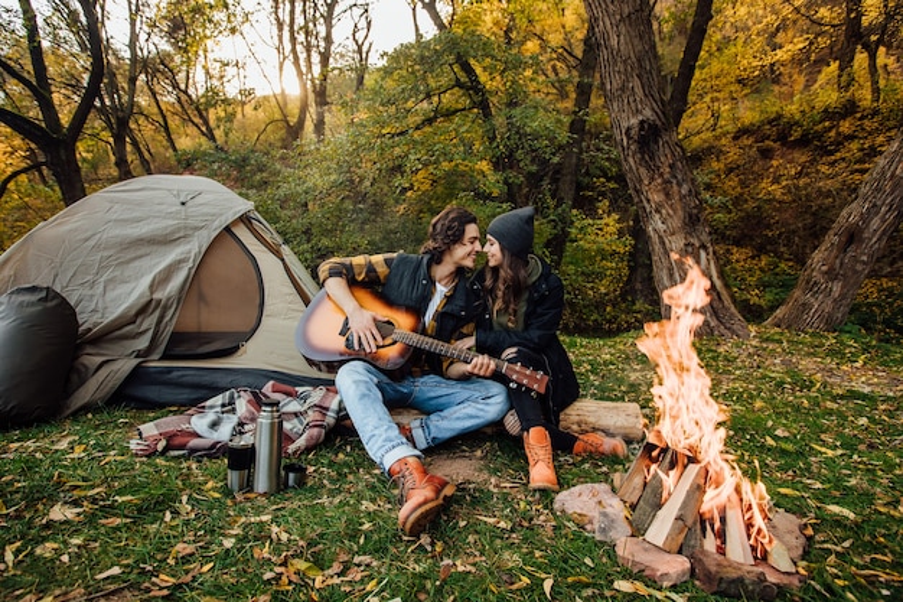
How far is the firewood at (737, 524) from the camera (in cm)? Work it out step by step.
Edges: (732, 493), (749, 565)
Real size ≈ 28.6 cm
Apparent size = √((749 - 732)² + (565 - 493)²) = 74 px
Focal length ≈ 540 px
Depth = focal length × real size / apparent size = 540 × 28.6 / 74 = 208.7 cm
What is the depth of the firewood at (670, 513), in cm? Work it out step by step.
Edges: (704, 467), (656, 546)
Real size ≈ 36.5 cm
Apparent size = √((704 - 656)² + (546 - 467)²) = 92 px
Depth = focal length × real size / apparent size = 540 × 36.5 / 92 = 214.2 cm
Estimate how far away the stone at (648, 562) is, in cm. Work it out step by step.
Edges: (614, 546), (690, 577)
Real size ≈ 31.1 cm
Apparent size = √((690 - 614)² + (577 - 546)²) = 82 px
Depth = focal length × real size / apparent size = 540 × 31.1 / 82 = 204.8 cm
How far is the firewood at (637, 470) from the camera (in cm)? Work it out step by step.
Edges: (653, 443), (623, 502)
Real size ≈ 30.5 cm
Apparent size = √((653 - 623)² + (502 - 443)²) = 66 px
Depth = focal length × real size / apparent size = 540 × 30.5 / 66 = 249.5 cm
